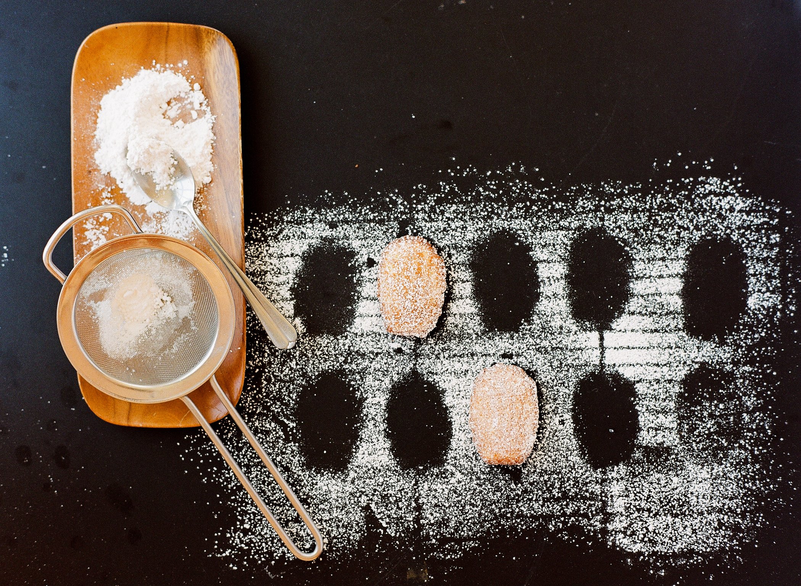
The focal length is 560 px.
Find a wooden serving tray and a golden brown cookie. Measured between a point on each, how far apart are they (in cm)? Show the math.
Wooden serving tray: at (219, 195), depth: about 39.2 cm
Golden brown cookie: at (411, 286), depth: about 39.1 cm
Gap in the image plane: about 14.8 cm
Depth gap = 39.2 - 39.1 = 0.1 cm
Total distance = sqrt(gap in the image plane^2 + depth gap^2) = sqrt(14.8^2 + 0.1^2) = 14.8 cm
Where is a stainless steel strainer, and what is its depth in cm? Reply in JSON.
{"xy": [158, 332], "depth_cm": 38.4}
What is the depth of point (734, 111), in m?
0.407
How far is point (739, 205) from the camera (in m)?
0.408
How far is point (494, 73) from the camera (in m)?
0.406
